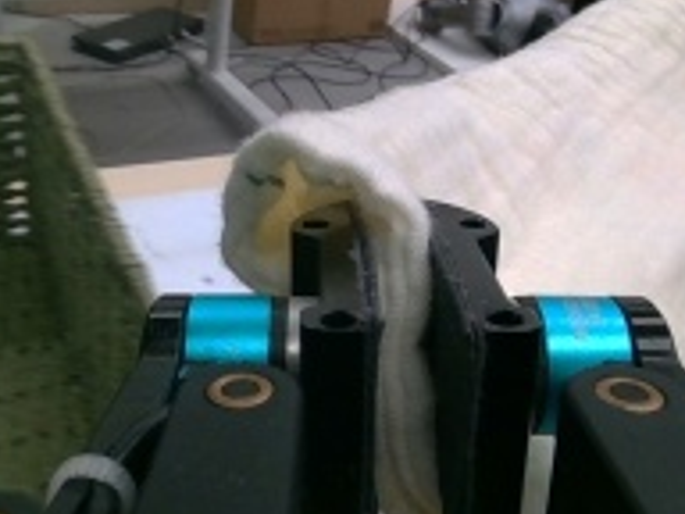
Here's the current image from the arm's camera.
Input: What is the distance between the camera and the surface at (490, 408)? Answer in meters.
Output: 0.080 meters
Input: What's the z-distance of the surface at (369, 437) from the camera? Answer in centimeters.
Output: 8.4 centimeters
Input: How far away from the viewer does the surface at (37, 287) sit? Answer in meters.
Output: 0.385 meters
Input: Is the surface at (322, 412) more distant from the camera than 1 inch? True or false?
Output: True
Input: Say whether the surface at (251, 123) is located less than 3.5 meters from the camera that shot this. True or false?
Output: True
